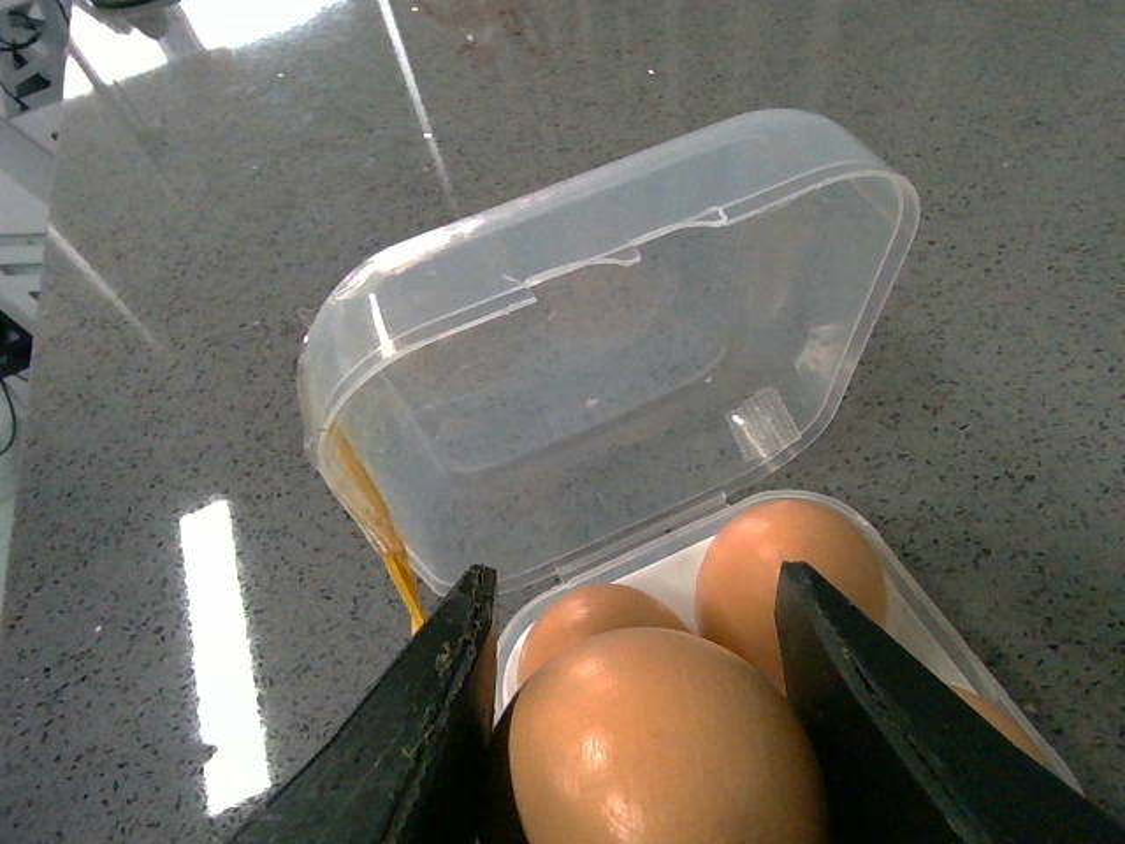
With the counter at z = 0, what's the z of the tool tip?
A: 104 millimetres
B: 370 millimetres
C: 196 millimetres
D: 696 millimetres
A
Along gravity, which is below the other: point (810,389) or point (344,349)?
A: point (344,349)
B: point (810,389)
B
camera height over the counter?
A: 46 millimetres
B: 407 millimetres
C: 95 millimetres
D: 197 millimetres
D
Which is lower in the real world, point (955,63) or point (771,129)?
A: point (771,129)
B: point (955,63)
B
